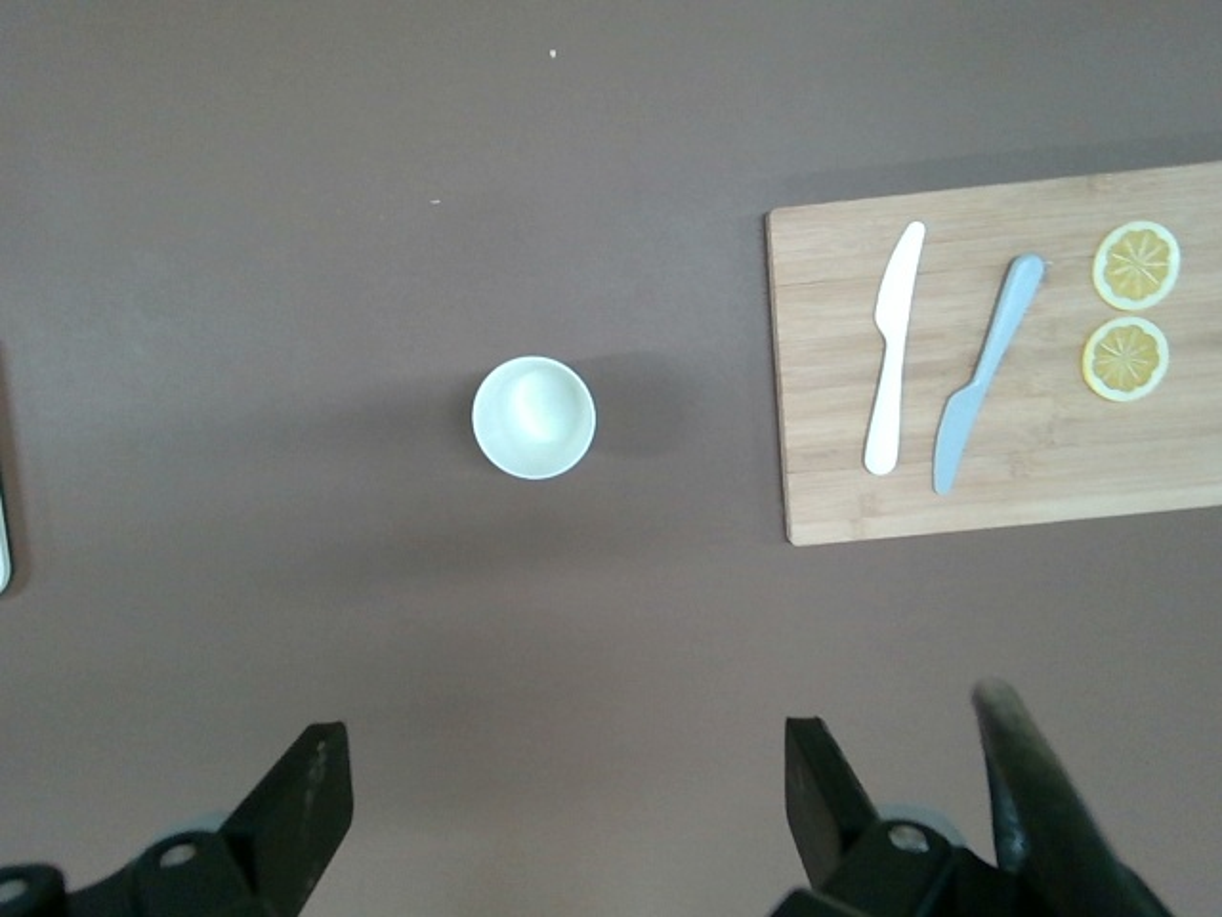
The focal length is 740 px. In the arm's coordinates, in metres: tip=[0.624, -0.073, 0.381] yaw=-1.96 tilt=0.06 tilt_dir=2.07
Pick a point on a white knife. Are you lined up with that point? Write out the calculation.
White knife: at (892, 306)
Spot straight below the gripper: (614, 459)
Gap right in the image: about 0.194 m
Gap up in the image: about 0.108 m
Image right, in the arm's axes = (cos(yaw), sin(yaw)) = (cos(-1.96), sin(-1.96)) = (-0.379, -0.925)
Image up, in the arm's axes = (-sin(yaw), cos(yaw)) = (0.925, -0.379)
Move = gap right * image right + gap up * image up = 0.194 * (-0.379, -0.925) + 0.108 * (0.925, -0.379) = (0.026, -0.220) m
New position = tip + move = (0.624, -0.073) + (0.026, -0.220) = (0.650, -0.293) m
Length of the move = sqrt(0.026^2 + (-0.220)^2) = 0.222 m
Lined up (within 0.02 m)? 0.222 >= 0.02, so no
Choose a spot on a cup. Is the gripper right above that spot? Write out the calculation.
Cup: at (531, 411)
Spot straight below the gripper: (614, 459)
Gap right in the image: about -0.057 m
Gap up in the image: about 0.037 m
Image right, in the arm's axes = (cos(yaw), sin(yaw)) = (cos(-1.96), sin(-1.96)) = (-0.379, -0.925)
Image up, in the arm's axes = (-sin(yaw), cos(yaw)) = (0.925, -0.379)
Move = gap right * image right + gap up * image up = -0.057 * (-0.379, -0.925) + 0.037 * (0.925, -0.379) = (0.056, 0.039) m
New position = tip + move = (0.624, -0.073) + (0.056, 0.039) = (0.680, -0.034) m
Length of the move = sqrt(0.056^2 + 0.039^2) = 0.068 m
Lined up (within 0.02 m)? 0.068 >= 0.02, so no
